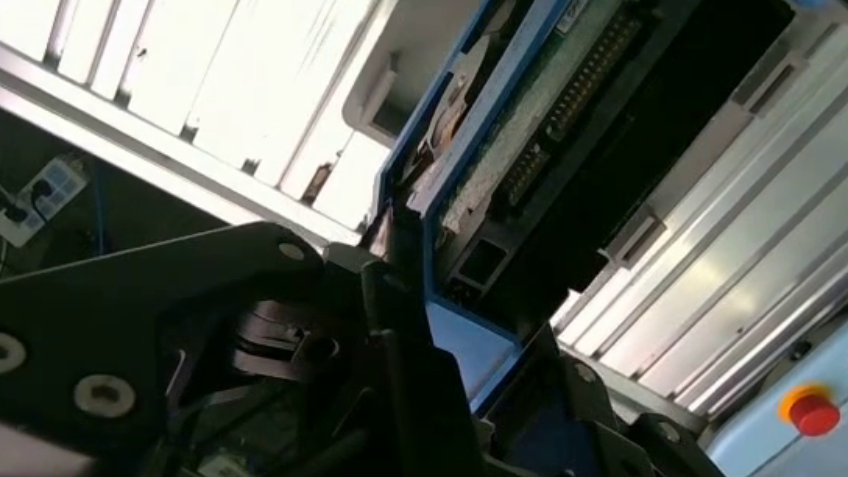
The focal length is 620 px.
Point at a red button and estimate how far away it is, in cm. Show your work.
Location: (812, 412)
Edges: (803, 398), (827, 434)
Span in the image = √((827 - 803)² + (434 - 398)²) = 43 px
Actual span ≈ 3.0 cm
Distance from the camera = focal length × actual span / span in the image = 620 × 3.0 / 43 = 43.3 cm
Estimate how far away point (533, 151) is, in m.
0.12
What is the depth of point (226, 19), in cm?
33.3
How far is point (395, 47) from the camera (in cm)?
33.6
